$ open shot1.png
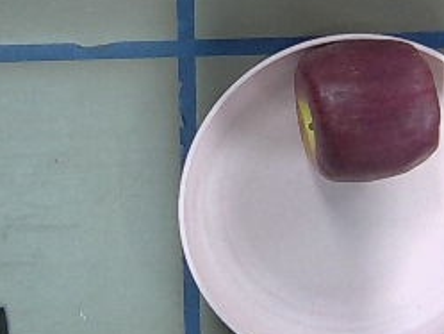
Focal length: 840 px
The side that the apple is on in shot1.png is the right.
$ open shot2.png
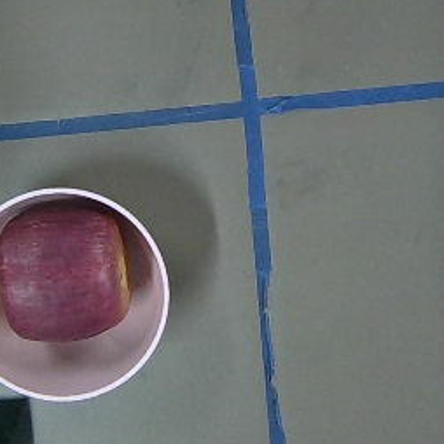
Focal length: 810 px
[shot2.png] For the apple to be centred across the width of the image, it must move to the right.
